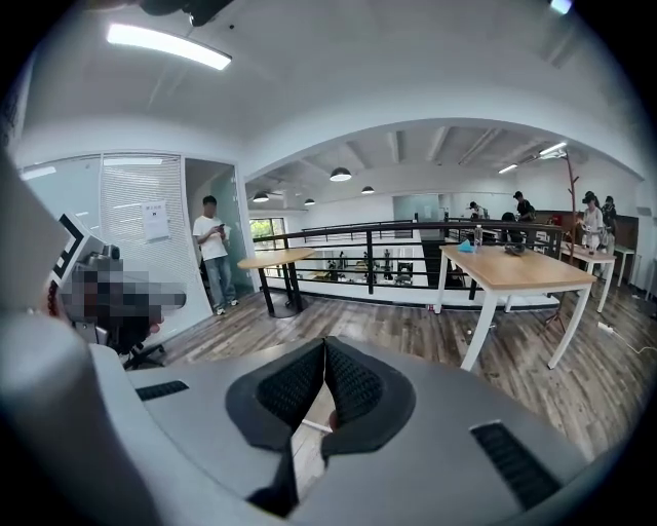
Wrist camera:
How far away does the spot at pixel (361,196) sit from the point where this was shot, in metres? about 7.11 m
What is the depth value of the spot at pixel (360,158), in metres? about 5.36 m
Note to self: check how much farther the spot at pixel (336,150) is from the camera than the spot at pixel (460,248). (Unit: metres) about 3.44 m
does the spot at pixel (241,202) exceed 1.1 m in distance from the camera yes
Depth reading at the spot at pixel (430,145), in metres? about 4.05 m
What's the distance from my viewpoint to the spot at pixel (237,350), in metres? about 1.28 m
